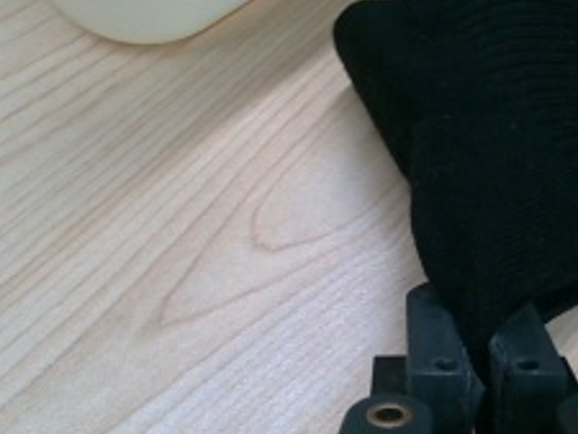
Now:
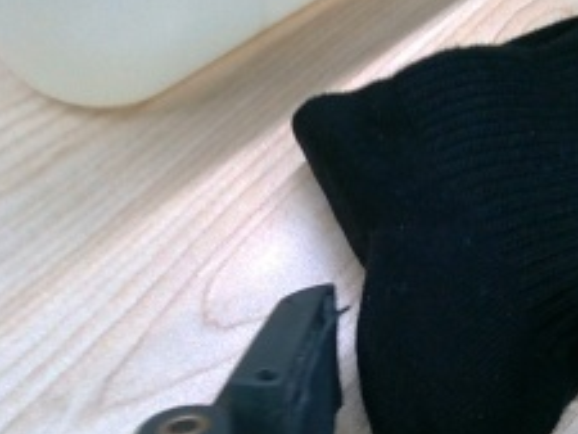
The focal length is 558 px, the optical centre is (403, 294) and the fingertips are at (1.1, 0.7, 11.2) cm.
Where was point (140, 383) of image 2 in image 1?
[196, 302]
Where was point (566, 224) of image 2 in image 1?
out of view
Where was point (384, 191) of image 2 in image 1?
[427, 84]
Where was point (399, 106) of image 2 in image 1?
[442, 8]
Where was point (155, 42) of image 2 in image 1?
out of view
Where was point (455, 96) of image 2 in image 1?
out of view
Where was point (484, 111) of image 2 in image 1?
[526, 15]
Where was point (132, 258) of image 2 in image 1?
[182, 186]
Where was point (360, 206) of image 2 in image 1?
[403, 101]
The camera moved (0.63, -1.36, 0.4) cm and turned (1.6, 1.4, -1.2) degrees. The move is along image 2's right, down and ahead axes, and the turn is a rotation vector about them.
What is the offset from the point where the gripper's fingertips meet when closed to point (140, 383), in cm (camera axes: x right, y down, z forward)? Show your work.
Same point in image 1: (196, 302)
Lens distortion: small
Corrected for the turn = (196, 302) rotated by (-1.6, -1.4, 1.2) degrees = (180, 313)
Parallax in y = 313 - 383 = -70 px
Pixels from centre = 313 - 294 = 19 px
Depth = (focal length * move down - pixels from centre * move ahead) / parallax = (558 * (-1.36) - 19 * 0.4) / (-70) = (-758.88 - 7.6) / (-70) = -766.48 / (-70) = 10.9 cm
Right of the camera = (x - centre x) * depth / focal length = (140 - 403) * 10.9 / 558 = -5.1 cm
Down from the camera = (y - centre y) * depth / focal length = (383 - 294) * 10.9 / 558 = 1.7 cm
From the fingertips = (right, down, depth) - fingertips = (-5.1, 1.7, 10.9) - (1.1, 0.7, 11.2) = (-6.2, 1.0, -0.3) cm
Would closing now pinch that exact spot? no
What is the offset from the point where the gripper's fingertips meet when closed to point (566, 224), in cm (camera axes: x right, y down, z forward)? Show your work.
Same point in image 1: out of view, so can't triangulate
Depth by eye ~ 10.2 cm
Right of the camera = (x - centre x) * depth / focal length = (566 - 403) * 10.2 / 558 = 3.0 cm
Down from the camera = (y - centre y) * depth / focal length = (224 - 294) * 10.2 / 558 = -1.3 cm
From the fingertips = (right, down, depth) - fingertips = (3.0, -1.3, 10.2) - (1.1, 0.7, 11.2) = (1.9, -2.0, -1.0) cm
Would closing now pinch that exact spot? no
